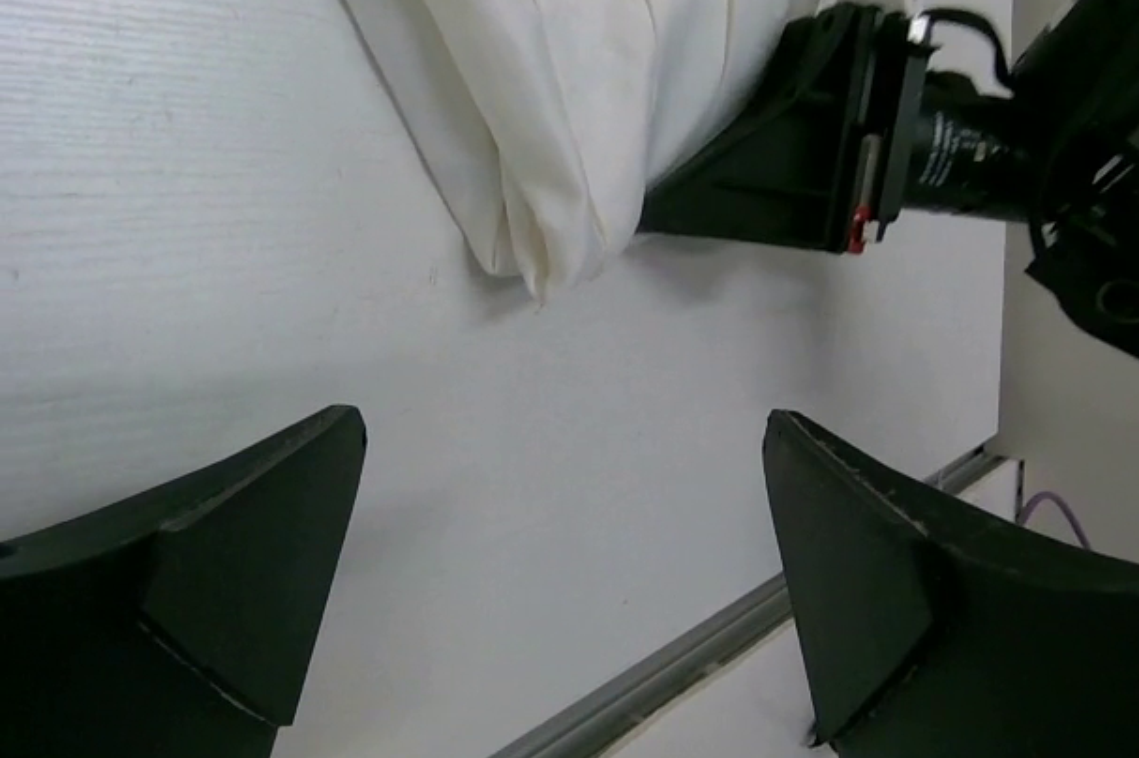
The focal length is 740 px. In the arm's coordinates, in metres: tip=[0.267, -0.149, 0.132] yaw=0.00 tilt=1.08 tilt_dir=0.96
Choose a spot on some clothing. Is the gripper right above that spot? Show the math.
Clothing: pixel (563, 53)
Going straight down, the gripper lands at: (298, 374)
Gap right in the image ≈ 0.088 m
Gap up in the image ≈ 0.112 m
Image right, in the arm's axes = (cos(yaw), sin(yaw)) = (cos(0.00), sin(0.00)) = (1.000, 0.000)
Image up, in the arm's axes = (-sin(yaw), cos(yaw)) = (0.000, 1.000)
Move = gap right × image right + gap up × image up = 0.088 × (1.000, 0.000) + 0.112 × (0.000, 1.000) = (0.088, 0.112) m
Goal = tip + move = (0.267, -0.149) + (0.088, 0.112) = (0.355, -0.037) m
Distance to move = √(0.088² + 0.112²) = 0.142 m
Lined up (within 0.02 m)? 0.142 ≥ 0.02, so no
